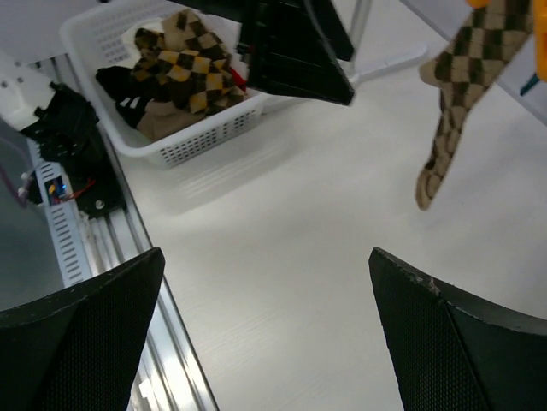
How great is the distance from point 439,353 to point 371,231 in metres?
0.435

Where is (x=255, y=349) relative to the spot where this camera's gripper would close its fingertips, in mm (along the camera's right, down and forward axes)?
(-19, 165, 289)

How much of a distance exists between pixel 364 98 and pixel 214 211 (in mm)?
358

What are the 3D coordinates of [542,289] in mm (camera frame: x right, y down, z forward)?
(380, 115, 468)

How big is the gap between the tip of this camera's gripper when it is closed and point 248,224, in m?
0.371

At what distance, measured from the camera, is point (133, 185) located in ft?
1.810

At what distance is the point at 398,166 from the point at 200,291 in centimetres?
37.8

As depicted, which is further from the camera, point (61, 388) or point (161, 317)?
point (161, 317)

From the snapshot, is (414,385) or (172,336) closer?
(414,385)

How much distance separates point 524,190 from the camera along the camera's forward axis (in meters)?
0.542

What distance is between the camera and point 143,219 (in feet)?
1.718

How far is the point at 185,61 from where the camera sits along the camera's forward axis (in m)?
0.491

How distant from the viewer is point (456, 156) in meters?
0.574

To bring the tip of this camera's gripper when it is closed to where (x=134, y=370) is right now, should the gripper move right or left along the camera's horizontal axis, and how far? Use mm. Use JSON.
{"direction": "left", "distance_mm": 46}

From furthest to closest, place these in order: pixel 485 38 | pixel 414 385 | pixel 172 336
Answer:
1. pixel 172 336
2. pixel 485 38
3. pixel 414 385

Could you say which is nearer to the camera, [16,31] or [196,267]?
[196,267]

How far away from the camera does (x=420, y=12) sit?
755mm

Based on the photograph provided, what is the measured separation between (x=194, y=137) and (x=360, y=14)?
0.321m

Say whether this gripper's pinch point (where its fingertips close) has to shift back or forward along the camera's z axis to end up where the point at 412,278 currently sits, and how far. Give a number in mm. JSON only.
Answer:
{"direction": "back", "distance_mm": 42}

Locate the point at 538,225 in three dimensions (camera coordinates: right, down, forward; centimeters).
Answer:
(41.2, 2.7, 51.4)

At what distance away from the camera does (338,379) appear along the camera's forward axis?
16.56 inches

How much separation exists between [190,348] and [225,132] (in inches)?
13.09

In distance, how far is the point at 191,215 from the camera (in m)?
0.527

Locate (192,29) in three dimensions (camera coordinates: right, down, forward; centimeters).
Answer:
(-13.5, -29.8, 55.4)

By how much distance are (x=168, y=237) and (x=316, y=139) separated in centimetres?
29.9

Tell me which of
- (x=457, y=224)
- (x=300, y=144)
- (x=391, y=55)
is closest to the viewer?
(x=457, y=224)

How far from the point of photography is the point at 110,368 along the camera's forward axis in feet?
0.329
